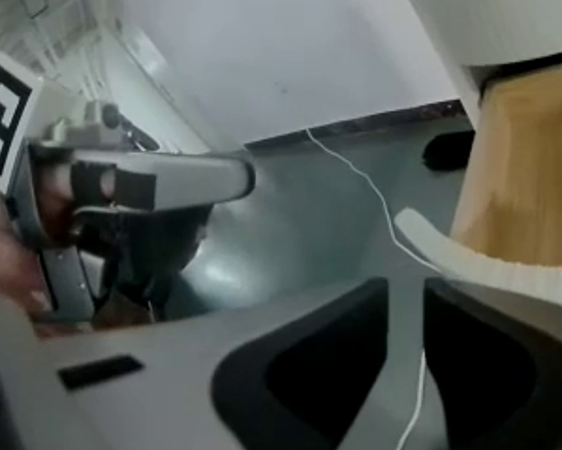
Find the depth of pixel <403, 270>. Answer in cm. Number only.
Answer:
74.5
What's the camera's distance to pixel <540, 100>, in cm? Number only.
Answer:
25.6
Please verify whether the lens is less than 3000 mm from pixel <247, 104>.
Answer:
Yes
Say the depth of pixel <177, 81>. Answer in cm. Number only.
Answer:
261.6
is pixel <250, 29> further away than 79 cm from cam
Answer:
Yes
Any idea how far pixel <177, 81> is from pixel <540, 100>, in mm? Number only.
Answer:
2962
